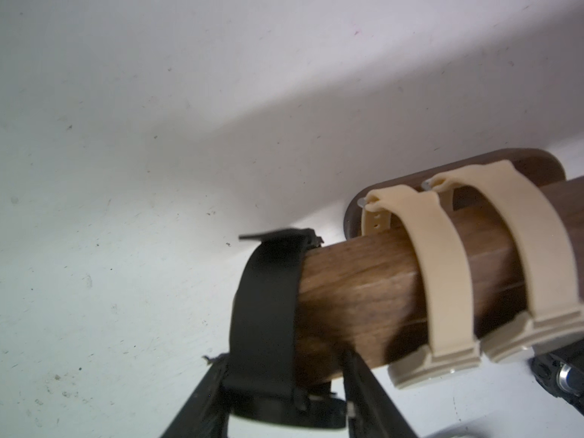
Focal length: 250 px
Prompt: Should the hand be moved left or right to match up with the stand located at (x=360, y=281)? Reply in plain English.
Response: Pretty sure it's right.

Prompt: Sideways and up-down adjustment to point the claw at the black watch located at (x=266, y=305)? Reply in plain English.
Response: Move the gripper 8 millimeters left and 30 millimeters up.

